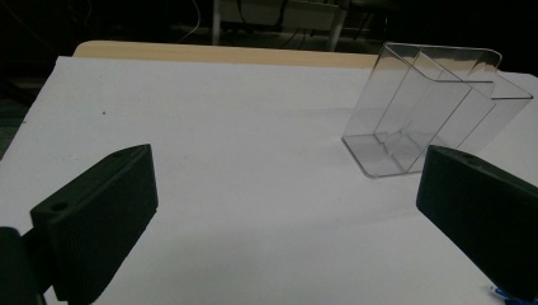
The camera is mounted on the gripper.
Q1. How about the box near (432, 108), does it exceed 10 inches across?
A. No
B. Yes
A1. A

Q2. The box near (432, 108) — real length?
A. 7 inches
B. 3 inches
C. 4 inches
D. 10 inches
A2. A

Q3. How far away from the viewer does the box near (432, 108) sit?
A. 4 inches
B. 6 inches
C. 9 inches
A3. C

